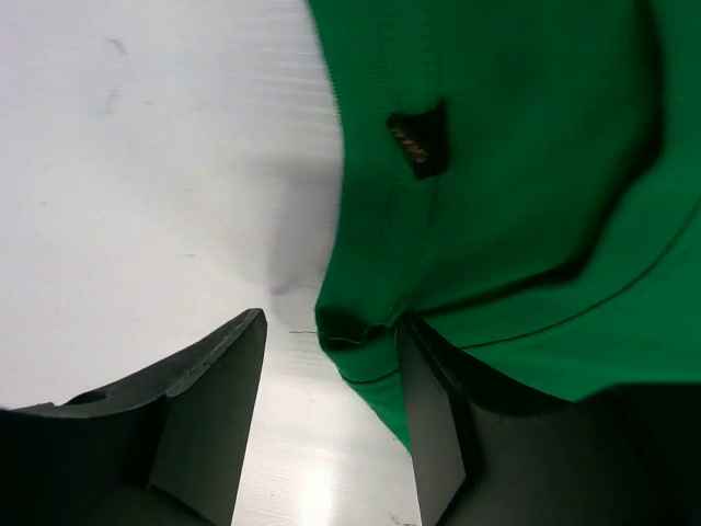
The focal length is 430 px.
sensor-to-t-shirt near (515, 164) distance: 106mm
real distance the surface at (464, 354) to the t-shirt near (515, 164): 48mm
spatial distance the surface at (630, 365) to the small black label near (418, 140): 102mm
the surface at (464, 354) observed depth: 100mm
